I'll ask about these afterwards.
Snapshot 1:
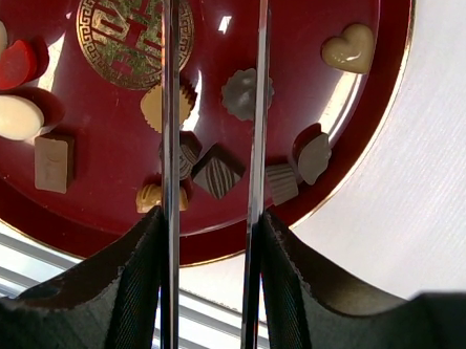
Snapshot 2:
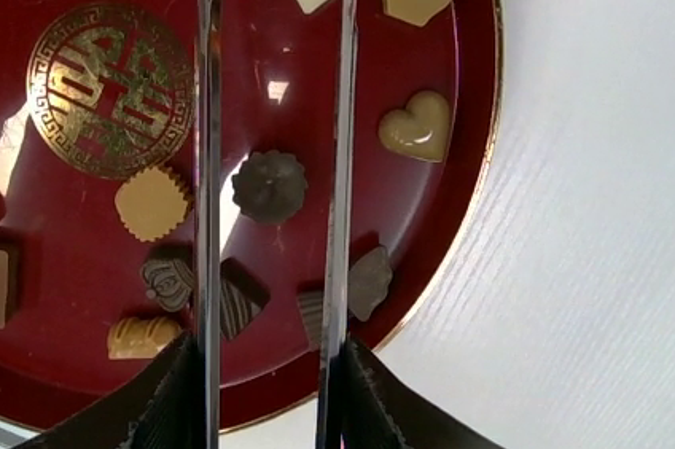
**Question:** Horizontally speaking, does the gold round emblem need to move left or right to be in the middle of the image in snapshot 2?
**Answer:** Right

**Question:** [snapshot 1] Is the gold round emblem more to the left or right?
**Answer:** Left

